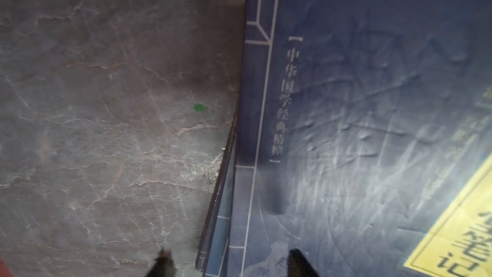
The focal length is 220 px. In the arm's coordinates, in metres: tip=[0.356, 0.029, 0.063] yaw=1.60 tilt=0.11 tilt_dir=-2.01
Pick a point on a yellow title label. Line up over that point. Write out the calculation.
Yellow title label: pixel (481, 245)
Spot straight below the gripper: (233, 237)
Error right in the picture ≈ 0.099 m
Error up in the picture ≈ 0.014 m (measured in the arm's xy plane; from this camera angle, the point appears below the landing spot)
Picture right, in the arm's axes = (cos(yaw), sin(yaw)) = (cos(1.60), sin(1.60)) = (-0.029, 1.000)
Picture up, in the arm's axes = (-sin(yaw), cos(yaw)) = (-1.000, -0.029)
Move = error right × picture right + error up × picture up = 0.099 × (-0.029, 1.000) + 0.014 × (-1.000, -0.029) = (-0.017, 0.099) m
Goal = tip + move = (0.356, 0.029) + (-0.017, 0.099) = (0.339, 0.128) m
Length of the move = √((-0.017)² + 0.099²) = 0.100 m
Lined up before moving (within 0.02 m)? 0.100 ≥ 0.02, so no
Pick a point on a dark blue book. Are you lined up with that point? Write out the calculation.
Dark blue book: pixel (389, 172)
Spot straight below the gripper: (233, 237)
Error right in the picture ≈ 0.062 m
Error up in the picture ≈ 0.038 m
Picture right, in the arm's axes = (cos(yaw), sin(yaw)) = (cos(1.60), sin(1.60)) = (-0.029, 1.000)
Picture up, in the arm's axes = (-sin(yaw), cos(yaw)) = (-1.000, -0.029)
Move = error right × picture right + error up × picture up = 0.062 × (-0.029, 1.000) + 0.038 × (-1.000, -0.029) = (-0.040, 0.061) m
Goal = tip + move = (0.356, 0.029) + (-0.040, 0.061) = (0.316, 0.090) m
Length of the move = √((-0.040)² + 0.061²) = 0.073 m
Lined up (within 0.02 m)? 0.073 ≥ 0.02, so no
